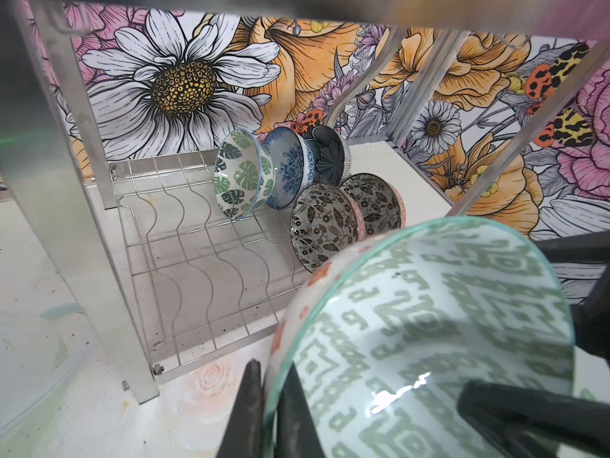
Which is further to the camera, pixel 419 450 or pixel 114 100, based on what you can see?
pixel 114 100

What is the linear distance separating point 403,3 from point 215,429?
1.144ft

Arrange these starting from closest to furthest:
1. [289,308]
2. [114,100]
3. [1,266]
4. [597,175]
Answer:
[289,308] → [1,266] → [114,100] → [597,175]

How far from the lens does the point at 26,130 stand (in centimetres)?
6.8

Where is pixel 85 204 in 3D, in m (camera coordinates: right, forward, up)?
(-0.081, 0.094, 0.008)

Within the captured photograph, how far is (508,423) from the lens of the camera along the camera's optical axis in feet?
0.347

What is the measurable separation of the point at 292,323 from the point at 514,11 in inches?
6.53

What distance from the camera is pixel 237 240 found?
1.409 feet

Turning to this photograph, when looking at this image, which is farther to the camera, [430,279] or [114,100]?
[114,100]

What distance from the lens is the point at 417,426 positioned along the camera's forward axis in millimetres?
138

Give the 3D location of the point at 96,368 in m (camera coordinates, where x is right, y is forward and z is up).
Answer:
(-0.224, 0.280, -0.140)

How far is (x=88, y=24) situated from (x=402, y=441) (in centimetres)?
47.5

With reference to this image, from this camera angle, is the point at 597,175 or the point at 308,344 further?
the point at 597,175

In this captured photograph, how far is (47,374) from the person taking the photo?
10.36 inches

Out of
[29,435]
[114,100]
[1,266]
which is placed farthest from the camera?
[114,100]

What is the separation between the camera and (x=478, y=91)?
643mm

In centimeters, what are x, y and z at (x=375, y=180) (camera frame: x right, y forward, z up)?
(9.3, 40.2, 6.4)

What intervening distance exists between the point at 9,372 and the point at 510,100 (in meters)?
0.867

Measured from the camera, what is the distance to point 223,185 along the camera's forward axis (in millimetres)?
435

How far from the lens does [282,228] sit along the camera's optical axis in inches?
18.50

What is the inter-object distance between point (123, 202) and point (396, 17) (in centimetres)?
44.0

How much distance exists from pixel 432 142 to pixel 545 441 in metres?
0.738

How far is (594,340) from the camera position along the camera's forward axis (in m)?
0.168
